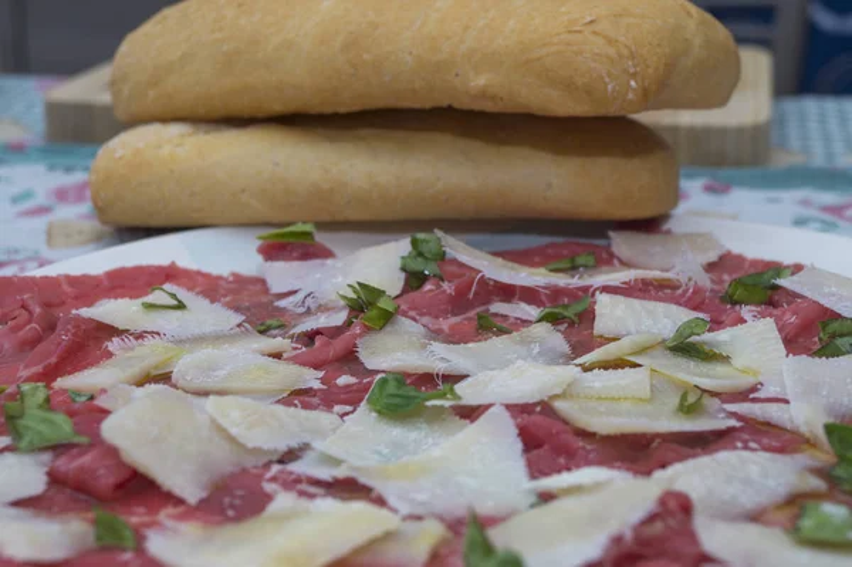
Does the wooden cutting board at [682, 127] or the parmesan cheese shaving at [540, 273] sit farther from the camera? Farther: the wooden cutting board
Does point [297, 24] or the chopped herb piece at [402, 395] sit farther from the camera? Farther: point [297, 24]
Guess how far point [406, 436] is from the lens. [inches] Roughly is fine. Estimated at 17 inches.
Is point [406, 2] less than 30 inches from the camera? Yes
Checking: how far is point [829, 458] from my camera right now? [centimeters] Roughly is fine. Somewhere near 44 centimeters.
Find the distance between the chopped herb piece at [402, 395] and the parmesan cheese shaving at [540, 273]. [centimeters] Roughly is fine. It's about 11 centimeters.
